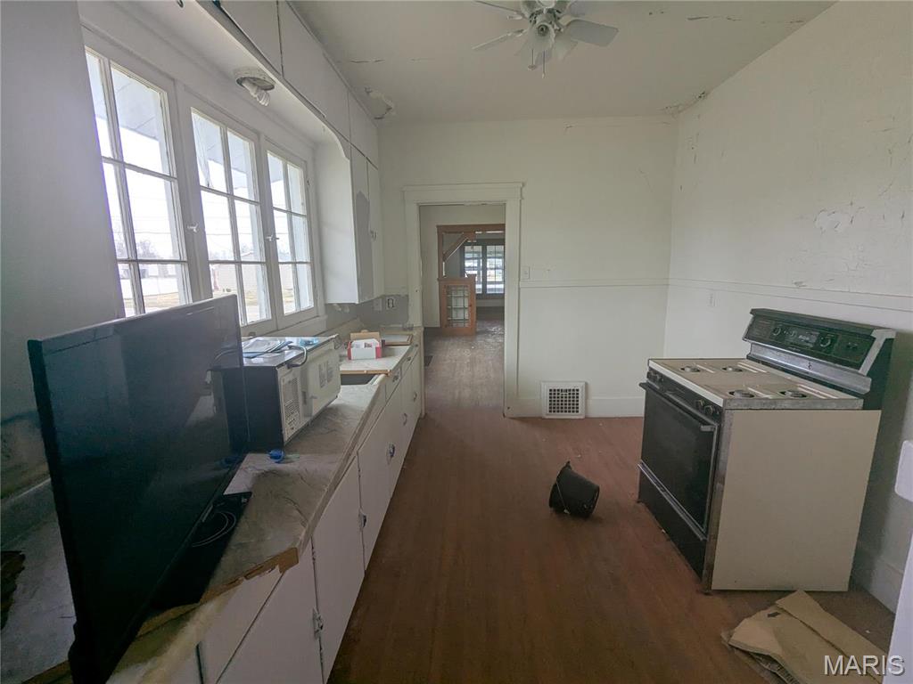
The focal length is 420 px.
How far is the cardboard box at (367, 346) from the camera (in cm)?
291.9
